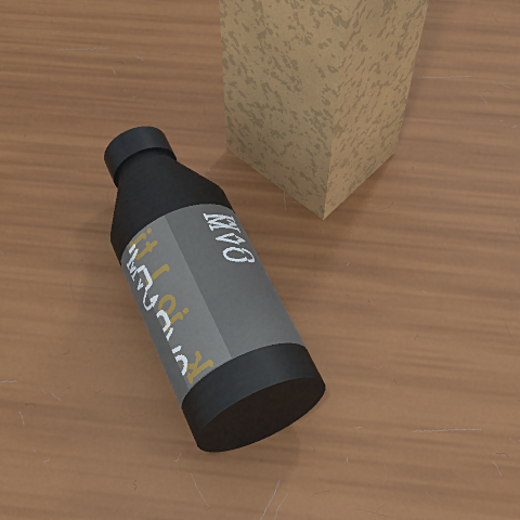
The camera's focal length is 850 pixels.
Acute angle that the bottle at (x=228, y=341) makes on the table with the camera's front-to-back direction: 24°
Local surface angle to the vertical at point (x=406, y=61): 0°
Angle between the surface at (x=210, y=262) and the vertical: 83°
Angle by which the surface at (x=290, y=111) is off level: 90°
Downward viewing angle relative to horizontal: 59°
